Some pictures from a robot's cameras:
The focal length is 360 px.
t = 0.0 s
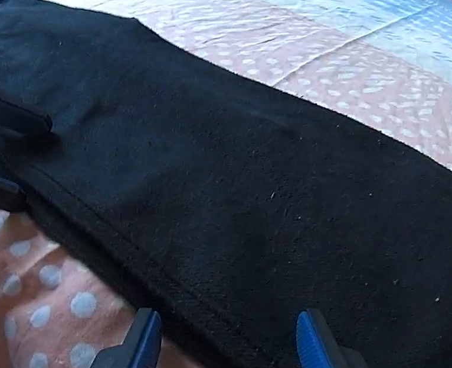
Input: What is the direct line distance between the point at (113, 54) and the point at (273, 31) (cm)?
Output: 18.5
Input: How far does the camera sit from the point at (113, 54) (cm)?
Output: 24.1
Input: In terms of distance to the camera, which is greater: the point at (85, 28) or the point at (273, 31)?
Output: point at (273, 31)
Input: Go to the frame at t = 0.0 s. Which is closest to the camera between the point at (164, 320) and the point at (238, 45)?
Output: point at (164, 320)
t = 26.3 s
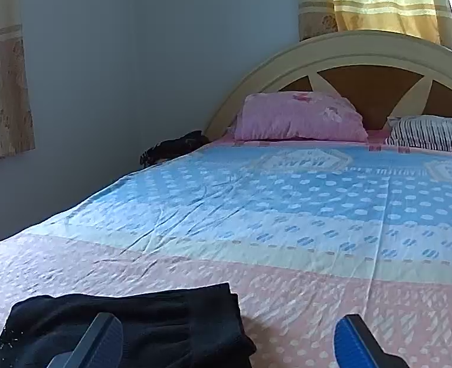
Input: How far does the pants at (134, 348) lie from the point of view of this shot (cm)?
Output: 33.4
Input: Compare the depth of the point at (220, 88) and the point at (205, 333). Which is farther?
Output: point at (220, 88)
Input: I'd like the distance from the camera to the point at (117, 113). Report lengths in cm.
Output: 215.8
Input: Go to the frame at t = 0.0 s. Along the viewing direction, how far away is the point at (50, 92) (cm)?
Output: 21.5
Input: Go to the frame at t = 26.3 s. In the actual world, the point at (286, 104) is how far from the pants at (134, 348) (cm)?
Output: 142.5
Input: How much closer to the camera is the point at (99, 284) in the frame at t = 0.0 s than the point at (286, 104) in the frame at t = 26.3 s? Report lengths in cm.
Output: 147.3
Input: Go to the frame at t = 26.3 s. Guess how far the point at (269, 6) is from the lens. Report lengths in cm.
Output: 192.5
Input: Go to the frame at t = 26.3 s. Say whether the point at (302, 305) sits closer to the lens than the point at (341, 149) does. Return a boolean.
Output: true
